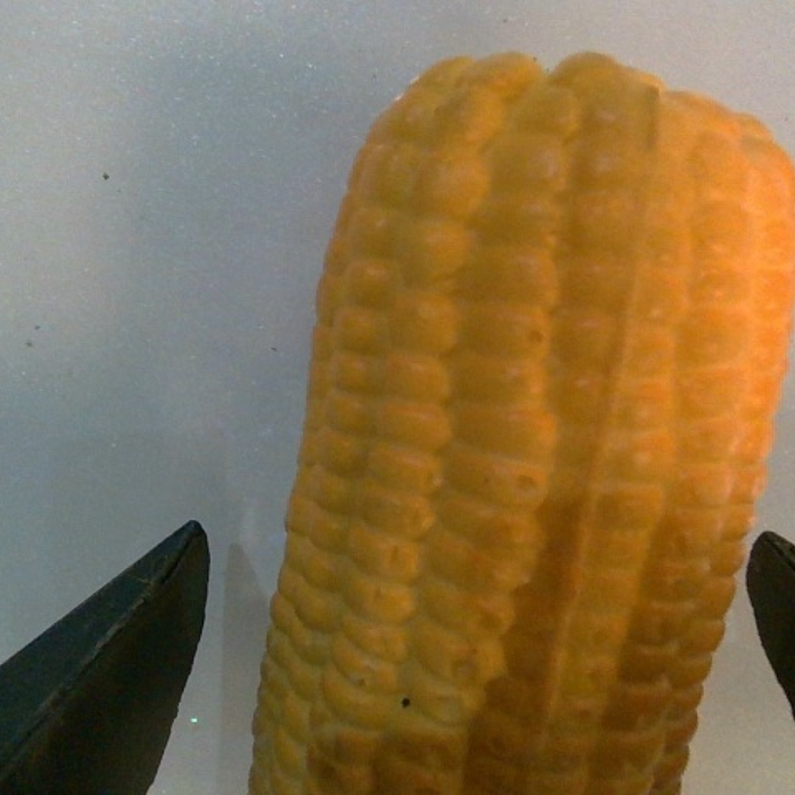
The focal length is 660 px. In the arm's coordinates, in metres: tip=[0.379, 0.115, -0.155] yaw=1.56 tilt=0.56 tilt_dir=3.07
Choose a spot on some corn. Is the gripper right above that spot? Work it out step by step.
Corn: pixel (555, 431)
Where the gripper would land: (474, 553)
Offset right in the image ≈ 0.002 m
Offset up in the image ≈ 0.019 m
Image right, in the arm's axes = (cos(yaw), sin(yaw)) = (cos(1.56), sin(1.56)) = (0.011, 1.000)
Image up, in the arm's axes = (-sin(yaw), cos(yaw)) = (-1.000, 0.011)
Move = offset right × image right + offset up × image up = 0.002 × (0.011, 1.000) + 0.019 × (-1.000, 0.011) = (-0.019, 0.002) m
New position = tip + move = (0.379, 0.115) + (-0.019, 0.002) = (0.360, 0.117) m
Length of the move = √((-0.019)² + 0.002²) = 0.019 m
Lined up (within 0.02 m)? 0.019 < 0.02, so yes
